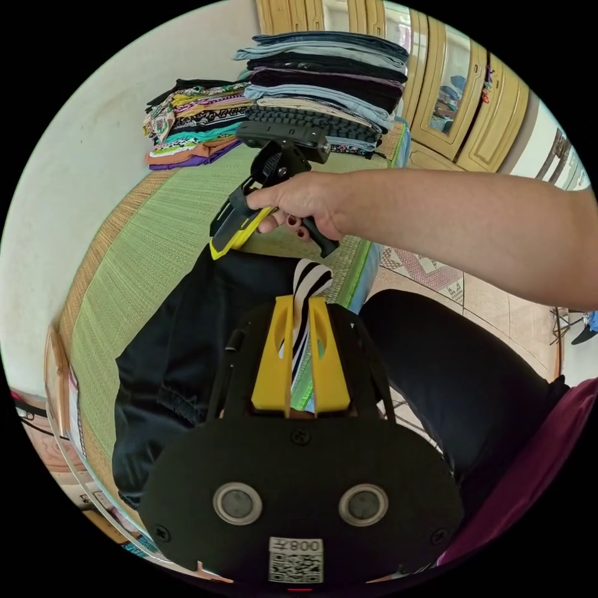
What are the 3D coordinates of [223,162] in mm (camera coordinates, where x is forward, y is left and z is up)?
(494, 297, 541)

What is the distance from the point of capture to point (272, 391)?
0.217 feet

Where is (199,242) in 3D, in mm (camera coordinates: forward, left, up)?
(368, 247, 153)

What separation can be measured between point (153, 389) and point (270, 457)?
37.0cm

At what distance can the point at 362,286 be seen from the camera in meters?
0.325

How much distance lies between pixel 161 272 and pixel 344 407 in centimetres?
48.3

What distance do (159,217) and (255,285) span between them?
1.565 ft

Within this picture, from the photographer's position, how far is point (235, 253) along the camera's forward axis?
12.34 inches

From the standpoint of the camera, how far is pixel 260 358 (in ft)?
0.262

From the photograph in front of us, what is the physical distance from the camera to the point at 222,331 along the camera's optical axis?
0.920 ft

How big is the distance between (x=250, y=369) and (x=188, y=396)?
27.3 cm

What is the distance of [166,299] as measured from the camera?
12.34 inches

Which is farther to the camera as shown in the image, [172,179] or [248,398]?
[172,179]

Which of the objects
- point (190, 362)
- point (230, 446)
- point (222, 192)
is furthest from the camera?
point (222, 192)

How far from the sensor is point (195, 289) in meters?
0.311

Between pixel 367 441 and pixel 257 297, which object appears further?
pixel 257 297

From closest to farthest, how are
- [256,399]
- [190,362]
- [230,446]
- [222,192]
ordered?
[230,446] < [256,399] < [190,362] < [222,192]

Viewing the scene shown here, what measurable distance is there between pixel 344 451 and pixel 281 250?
0.328 metres

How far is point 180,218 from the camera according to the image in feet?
1.326

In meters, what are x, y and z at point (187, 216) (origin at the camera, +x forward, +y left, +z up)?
(0.404, 0.327, 0.255)

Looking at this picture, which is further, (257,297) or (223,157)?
(223,157)

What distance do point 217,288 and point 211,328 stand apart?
0.077 meters

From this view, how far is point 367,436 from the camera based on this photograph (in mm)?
46
